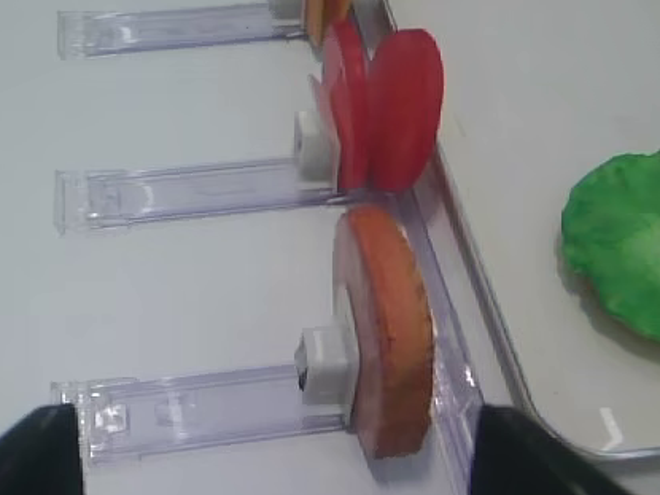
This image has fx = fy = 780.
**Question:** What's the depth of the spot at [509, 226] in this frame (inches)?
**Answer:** I'd estimate 16.2 inches.

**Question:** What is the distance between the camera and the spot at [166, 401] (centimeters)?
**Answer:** The depth is 33.9 centimeters.

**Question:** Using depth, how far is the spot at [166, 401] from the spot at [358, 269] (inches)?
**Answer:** Around 4.5 inches, point to point.

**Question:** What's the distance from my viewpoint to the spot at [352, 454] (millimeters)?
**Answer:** 332 millimeters.

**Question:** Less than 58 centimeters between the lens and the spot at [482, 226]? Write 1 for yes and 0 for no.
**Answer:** 1

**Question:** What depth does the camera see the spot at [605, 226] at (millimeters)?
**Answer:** Its depth is about 390 millimeters.

